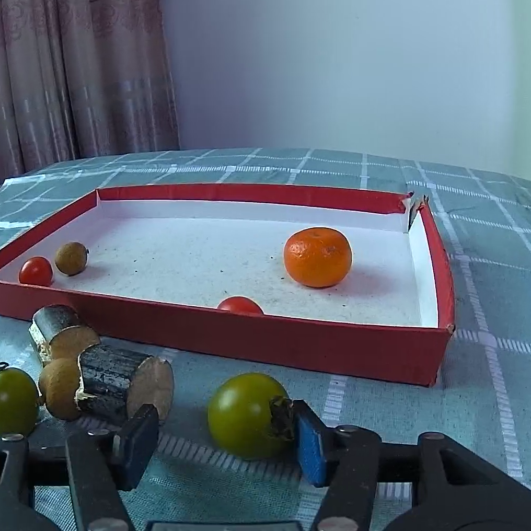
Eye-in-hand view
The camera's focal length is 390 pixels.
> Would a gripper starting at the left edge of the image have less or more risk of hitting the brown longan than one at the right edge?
more
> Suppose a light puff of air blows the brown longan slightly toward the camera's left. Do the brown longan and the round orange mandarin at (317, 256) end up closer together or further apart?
further apart
